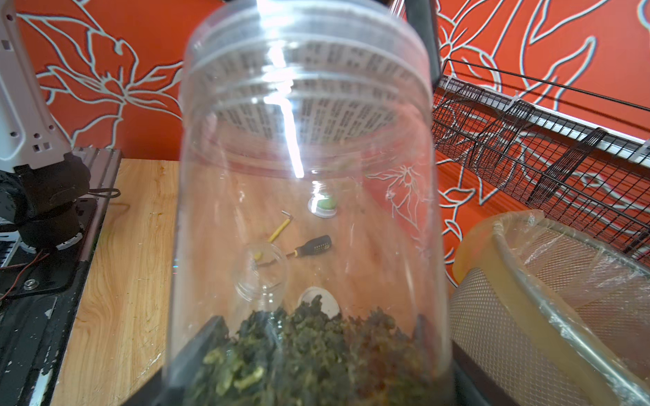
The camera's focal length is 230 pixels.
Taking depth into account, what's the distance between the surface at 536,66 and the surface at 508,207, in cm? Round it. approx 27 cm
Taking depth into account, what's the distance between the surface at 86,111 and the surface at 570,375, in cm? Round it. approx 88 cm
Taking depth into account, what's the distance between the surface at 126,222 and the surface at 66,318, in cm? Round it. approx 18 cm
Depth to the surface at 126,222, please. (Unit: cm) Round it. The camera is 44 cm from the surface at 126,222.
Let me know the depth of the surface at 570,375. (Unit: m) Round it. 0.15 m or so.
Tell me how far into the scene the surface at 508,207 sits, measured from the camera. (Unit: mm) The surface at 508,207 sits about 522 mm away.
